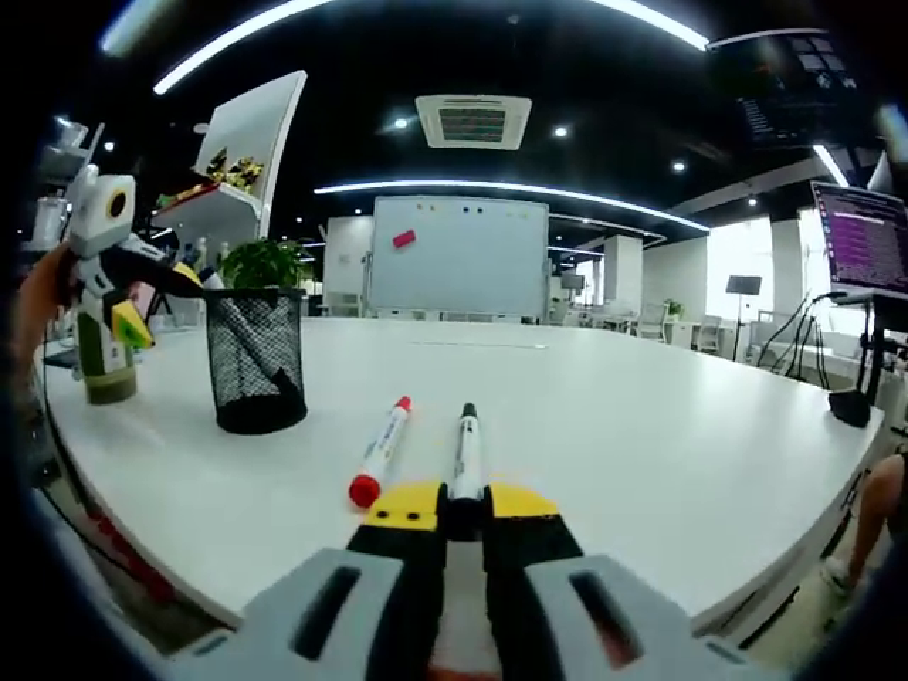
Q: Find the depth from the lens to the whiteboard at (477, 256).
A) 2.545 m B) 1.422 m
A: B
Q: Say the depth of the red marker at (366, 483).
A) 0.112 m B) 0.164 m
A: A
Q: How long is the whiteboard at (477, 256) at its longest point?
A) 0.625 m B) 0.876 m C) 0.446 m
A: B
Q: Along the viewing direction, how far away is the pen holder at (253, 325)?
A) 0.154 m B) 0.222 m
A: A
